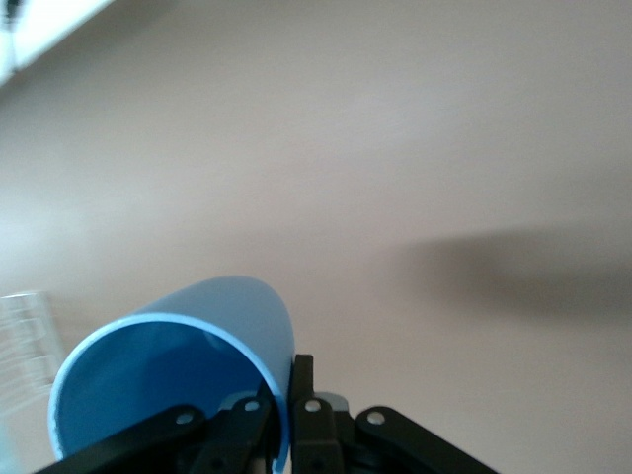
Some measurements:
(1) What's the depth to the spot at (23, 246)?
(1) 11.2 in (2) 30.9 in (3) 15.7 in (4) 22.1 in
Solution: 2
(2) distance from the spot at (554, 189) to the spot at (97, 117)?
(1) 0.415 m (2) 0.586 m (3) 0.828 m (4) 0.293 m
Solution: 2
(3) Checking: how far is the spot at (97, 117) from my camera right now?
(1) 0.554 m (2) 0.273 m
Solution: 1
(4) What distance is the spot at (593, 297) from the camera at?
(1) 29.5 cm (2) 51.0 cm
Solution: 1
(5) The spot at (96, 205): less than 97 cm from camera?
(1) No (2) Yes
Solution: 2
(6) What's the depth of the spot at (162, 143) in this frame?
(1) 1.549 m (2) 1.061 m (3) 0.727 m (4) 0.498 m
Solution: 4
